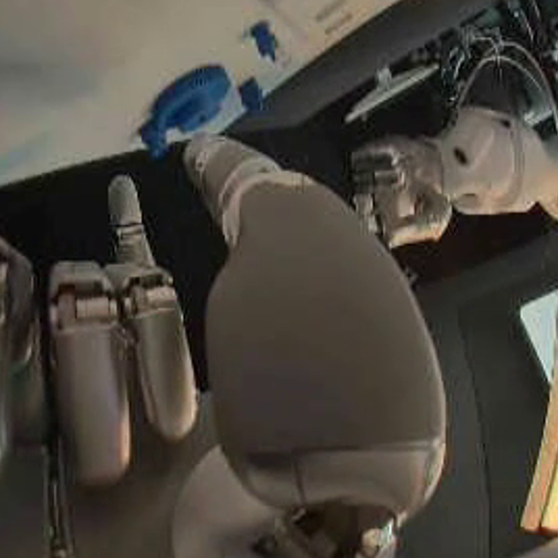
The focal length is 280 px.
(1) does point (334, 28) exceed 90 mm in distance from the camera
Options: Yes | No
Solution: Yes
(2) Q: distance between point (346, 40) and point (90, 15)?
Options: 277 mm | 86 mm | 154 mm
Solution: 277 mm
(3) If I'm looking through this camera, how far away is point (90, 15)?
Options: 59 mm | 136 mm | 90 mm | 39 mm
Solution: 59 mm
